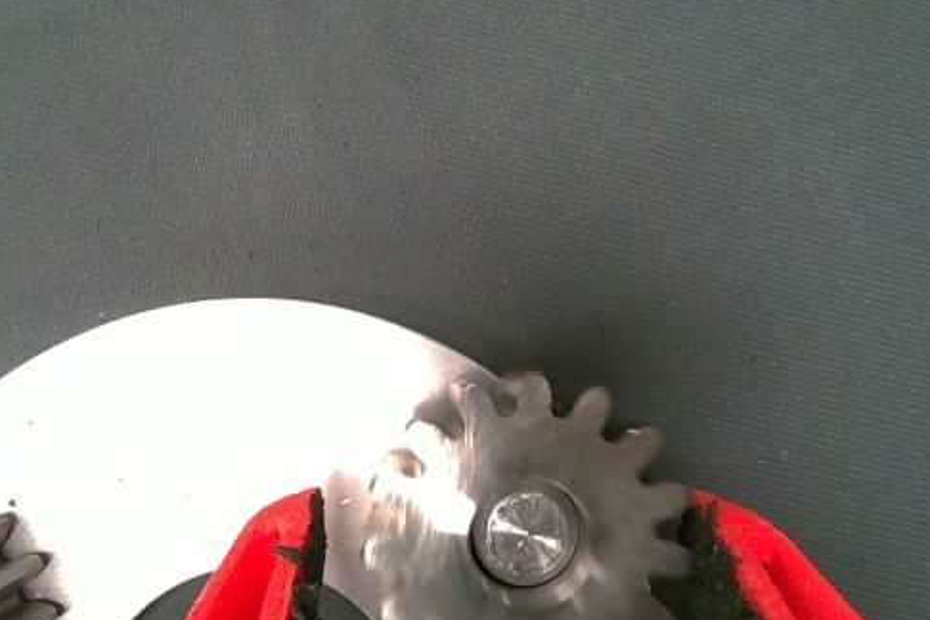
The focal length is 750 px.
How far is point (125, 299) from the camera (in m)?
0.13
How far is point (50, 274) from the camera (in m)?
0.13
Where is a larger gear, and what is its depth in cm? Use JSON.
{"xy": [517, 550], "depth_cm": 8.9}
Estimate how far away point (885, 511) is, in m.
0.14
